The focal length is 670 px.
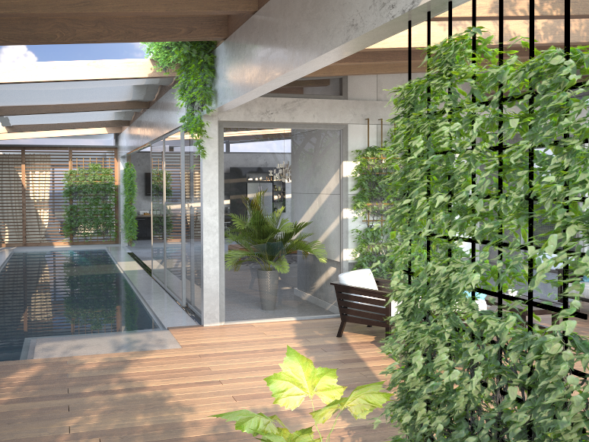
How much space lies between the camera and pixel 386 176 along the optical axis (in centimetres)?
386

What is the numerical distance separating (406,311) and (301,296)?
5.62 m

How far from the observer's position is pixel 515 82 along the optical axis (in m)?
2.69

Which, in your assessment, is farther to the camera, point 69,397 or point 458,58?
point 69,397

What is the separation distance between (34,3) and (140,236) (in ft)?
57.9

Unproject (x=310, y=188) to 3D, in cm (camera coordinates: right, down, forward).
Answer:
(21, -44, 913)

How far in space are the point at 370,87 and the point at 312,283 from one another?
281 cm

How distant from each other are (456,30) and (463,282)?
476 centimetres

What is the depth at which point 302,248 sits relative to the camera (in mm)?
9140

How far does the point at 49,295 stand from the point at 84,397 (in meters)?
6.37

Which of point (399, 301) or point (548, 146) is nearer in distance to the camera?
point (548, 146)

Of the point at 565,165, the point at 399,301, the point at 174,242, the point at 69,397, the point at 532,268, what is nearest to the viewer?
the point at 565,165

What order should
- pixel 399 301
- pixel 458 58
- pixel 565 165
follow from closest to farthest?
pixel 565 165 → pixel 458 58 → pixel 399 301

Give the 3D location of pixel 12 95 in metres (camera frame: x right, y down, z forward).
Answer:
(-4.91, -2.18, 11.49)

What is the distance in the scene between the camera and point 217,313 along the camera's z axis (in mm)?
8736

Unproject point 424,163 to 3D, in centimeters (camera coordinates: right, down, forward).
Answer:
(62, -27, 323)

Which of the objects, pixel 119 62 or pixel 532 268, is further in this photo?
pixel 119 62

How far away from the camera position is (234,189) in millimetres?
8791

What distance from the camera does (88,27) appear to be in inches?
267

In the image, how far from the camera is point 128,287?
12524 mm

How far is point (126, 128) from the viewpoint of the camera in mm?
18201

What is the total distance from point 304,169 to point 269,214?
2.57ft

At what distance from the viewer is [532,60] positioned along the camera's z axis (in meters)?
2.59
